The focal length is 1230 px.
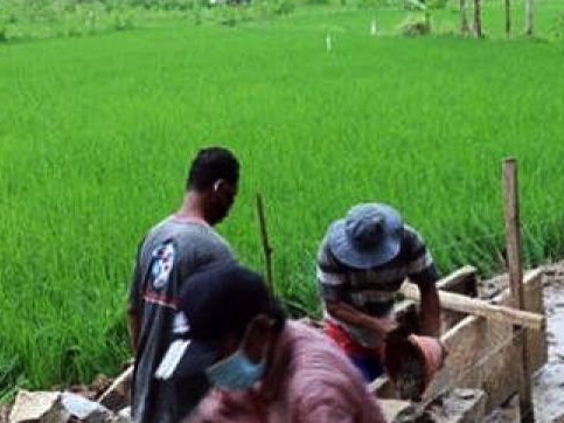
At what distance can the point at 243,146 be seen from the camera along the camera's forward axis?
941 cm

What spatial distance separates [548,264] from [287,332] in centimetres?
503

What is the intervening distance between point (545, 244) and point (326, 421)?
5.32 metres

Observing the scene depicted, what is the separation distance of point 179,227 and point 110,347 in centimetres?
209

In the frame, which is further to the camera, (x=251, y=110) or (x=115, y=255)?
(x=251, y=110)

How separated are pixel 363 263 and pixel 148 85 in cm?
1026

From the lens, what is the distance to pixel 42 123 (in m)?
11.3

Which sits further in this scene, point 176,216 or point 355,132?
point 355,132

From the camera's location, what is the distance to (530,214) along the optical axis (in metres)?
7.34

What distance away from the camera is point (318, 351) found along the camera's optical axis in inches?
86.3

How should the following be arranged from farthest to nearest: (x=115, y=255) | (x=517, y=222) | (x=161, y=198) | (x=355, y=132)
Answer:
(x=355, y=132)
(x=161, y=198)
(x=115, y=255)
(x=517, y=222)

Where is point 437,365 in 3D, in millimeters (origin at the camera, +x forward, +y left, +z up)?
(3835, -489, -484)

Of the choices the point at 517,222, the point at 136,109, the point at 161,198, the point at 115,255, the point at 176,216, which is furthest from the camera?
the point at 136,109

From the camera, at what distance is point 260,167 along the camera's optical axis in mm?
8425

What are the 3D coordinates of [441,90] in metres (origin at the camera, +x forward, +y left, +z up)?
(12.27, -1.60, 1.21)

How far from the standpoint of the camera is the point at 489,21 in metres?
24.4

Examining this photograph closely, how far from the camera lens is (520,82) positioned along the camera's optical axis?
12.8m

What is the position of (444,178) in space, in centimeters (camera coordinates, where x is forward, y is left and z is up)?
(798, -106, 22)

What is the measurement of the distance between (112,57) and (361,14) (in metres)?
9.91

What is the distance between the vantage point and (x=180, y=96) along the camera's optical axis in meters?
12.6

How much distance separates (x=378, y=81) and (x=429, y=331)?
31.3 ft

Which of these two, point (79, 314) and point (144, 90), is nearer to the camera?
point (79, 314)

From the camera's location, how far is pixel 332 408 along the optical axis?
2.11 m
